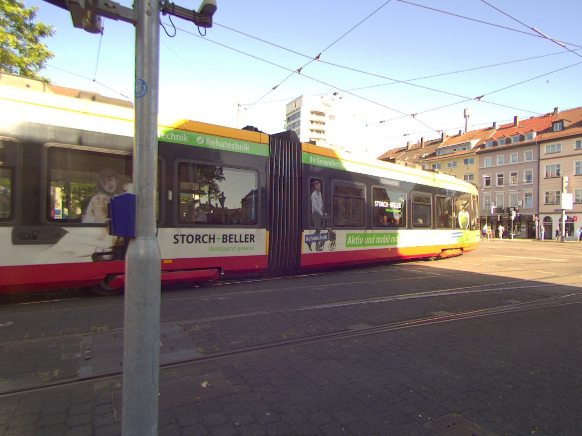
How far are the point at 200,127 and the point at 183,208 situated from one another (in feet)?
5.16

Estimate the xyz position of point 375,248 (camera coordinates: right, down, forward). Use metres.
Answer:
(2.55, 0.88, 10.75)

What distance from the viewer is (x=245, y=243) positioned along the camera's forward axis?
7697 mm

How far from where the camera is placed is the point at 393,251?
1151cm

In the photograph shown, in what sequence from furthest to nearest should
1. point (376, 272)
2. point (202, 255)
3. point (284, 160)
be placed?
1. point (376, 272)
2. point (284, 160)
3. point (202, 255)

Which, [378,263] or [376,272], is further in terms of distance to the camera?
[378,263]

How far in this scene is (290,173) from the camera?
8.55 meters

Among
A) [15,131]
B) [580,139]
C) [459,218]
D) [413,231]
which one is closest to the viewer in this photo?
[15,131]

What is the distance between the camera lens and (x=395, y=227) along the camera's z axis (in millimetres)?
11509

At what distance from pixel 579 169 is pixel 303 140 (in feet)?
187

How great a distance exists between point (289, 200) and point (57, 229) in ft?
15.2

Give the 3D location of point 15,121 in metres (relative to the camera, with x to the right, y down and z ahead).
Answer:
(-4.08, -1.38, 5.42)

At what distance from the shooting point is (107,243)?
6.17 meters

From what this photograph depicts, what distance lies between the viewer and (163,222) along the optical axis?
6.76 m

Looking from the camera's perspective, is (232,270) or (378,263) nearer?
(232,270)

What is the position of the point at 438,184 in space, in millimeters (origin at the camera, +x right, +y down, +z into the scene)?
(5712, -1253, 13693)

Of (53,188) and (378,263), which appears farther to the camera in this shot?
(378,263)

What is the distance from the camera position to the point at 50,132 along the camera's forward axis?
5.74m

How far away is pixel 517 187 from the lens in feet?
185

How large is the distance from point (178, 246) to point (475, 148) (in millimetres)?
66732

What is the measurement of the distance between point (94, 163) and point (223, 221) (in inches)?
134

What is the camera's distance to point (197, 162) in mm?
7083

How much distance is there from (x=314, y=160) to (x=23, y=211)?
5.88 m
